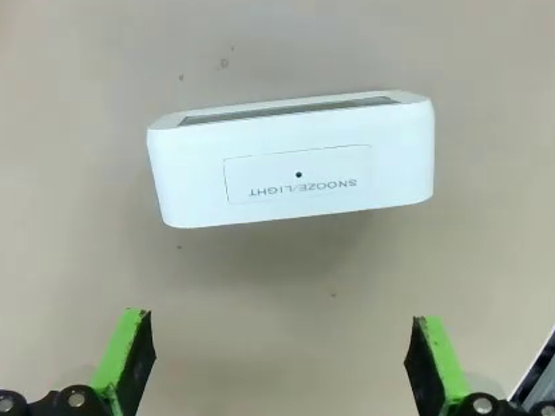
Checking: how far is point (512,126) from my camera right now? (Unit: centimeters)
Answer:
28.2 cm.
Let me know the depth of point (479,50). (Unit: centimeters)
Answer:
26.7 cm.
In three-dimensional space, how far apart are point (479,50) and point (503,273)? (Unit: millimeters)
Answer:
152 mm.
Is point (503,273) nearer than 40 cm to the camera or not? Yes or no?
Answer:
Yes.
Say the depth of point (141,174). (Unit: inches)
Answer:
11.0 in.
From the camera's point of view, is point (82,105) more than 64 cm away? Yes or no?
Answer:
No.
